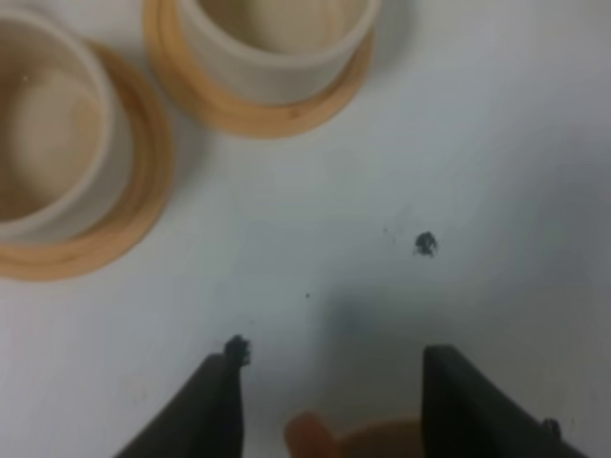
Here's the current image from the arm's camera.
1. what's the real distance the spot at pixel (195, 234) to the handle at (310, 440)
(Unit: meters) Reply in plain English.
Around 0.074 m, point to point.
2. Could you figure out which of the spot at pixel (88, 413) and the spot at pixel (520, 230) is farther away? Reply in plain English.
The spot at pixel (520, 230) lies farther out.
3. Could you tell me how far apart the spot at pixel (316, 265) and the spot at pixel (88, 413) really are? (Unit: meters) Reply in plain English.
Around 0.104 m.
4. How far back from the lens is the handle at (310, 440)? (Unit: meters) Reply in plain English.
It's 0.183 m away.
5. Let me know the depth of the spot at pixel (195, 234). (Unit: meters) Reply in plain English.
I'd say 0.182 m.
